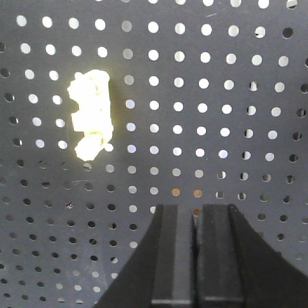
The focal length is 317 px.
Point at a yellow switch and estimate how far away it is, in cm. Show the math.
Pixel: (90, 115)
Edge pixels: (87, 72), (94, 158)
Span in pixels = √((94 - 87)² + (158 - 72)²) = 86 px
Real span ≈ 5.7 cm
Distance from the camera = focal length × real span / span in pixels = 317 × 5.7 / 86 = 21.0 cm
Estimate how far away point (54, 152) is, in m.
0.23
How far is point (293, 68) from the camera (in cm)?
20.1
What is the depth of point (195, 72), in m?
0.20
